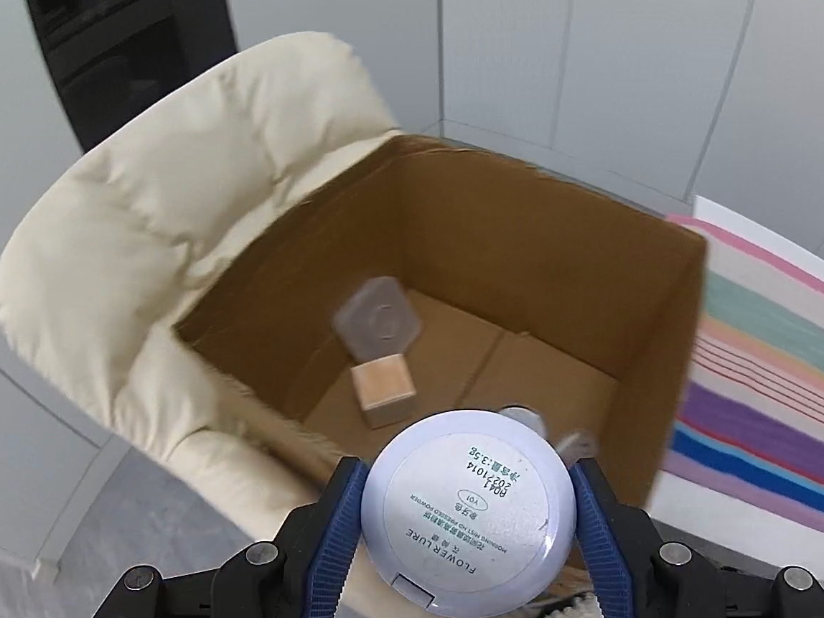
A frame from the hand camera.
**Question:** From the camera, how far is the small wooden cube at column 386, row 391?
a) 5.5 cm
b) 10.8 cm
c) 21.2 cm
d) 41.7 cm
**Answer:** d

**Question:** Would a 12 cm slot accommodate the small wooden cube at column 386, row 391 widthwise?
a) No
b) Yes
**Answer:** b

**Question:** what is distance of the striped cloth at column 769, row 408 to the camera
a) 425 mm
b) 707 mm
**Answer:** a

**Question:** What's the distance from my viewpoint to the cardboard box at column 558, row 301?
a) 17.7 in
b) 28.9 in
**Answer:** a

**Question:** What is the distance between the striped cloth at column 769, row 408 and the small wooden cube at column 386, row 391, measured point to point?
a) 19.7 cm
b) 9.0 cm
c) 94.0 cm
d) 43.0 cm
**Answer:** d

